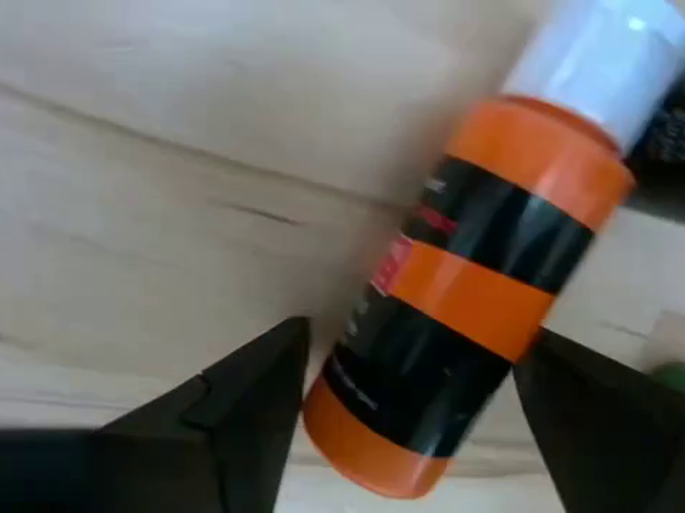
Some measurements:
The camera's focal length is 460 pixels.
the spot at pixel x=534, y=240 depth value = 76 mm
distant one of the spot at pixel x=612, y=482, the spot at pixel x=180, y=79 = the spot at pixel x=180, y=79
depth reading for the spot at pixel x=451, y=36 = 93 mm
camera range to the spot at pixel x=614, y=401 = 65 mm
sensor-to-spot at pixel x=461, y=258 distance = 79 mm
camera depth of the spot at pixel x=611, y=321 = 123 mm
